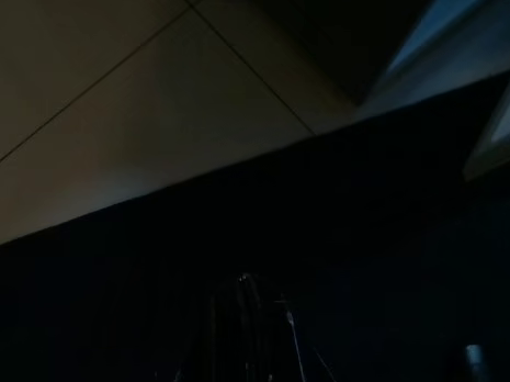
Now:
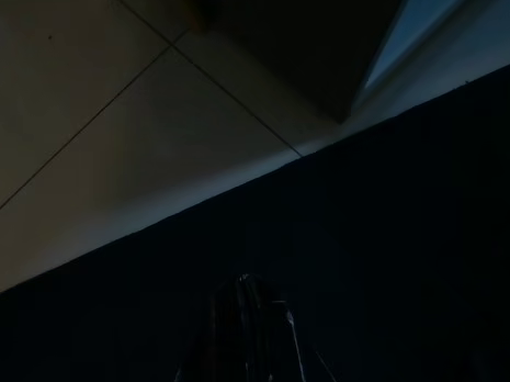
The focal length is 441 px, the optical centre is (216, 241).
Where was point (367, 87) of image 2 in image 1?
[390, 70]
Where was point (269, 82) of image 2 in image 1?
[288, 56]
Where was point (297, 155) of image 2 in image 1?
[310, 133]
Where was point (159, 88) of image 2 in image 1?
[175, 51]
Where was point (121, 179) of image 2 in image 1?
[128, 142]
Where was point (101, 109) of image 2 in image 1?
[113, 67]
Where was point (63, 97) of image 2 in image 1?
[74, 50]
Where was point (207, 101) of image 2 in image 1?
[224, 70]
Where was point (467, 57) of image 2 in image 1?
[492, 50]
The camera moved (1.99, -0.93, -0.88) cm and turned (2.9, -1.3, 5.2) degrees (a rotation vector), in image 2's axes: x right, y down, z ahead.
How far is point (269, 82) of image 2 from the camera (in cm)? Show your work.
In image 1: (288, 56)
Lens distortion: small
Corrected for the turn = (288, 56) rotated by (-2.9, 1.3, -5.2) degrees = (281, 75)
Parallax in x = 281 - 269 = 12 px
Pixels from centre = 281 - 216 = 65 px
Depth = (focal length × move right - pixels from centre × move ahead) / parallax = (441 × 1.99 - 65 × (-0.88)) / 12 = (877.59 - (-57.2)) / 12 = 934.79 / 12 = 77.9 cm
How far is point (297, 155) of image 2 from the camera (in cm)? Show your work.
In image 1: (310, 133)
Lens distortion: small
Corrected for the turn = (310, 133) rotated by (-2.9, 1.3, -5.2) degrees = (310, 147)
Parallax in x = 310 - 297 = 13 px
Pixels from centre = 310 - 216 = 94 px
Depth = (focal length × move right - pixels from centre × move ahead) / parallax = (441 × 1.99 - 94 × (-0.88)) / 13 = (877.59 - (-82.72)) / 13 = 960.31 / 13 = 73.9 cm
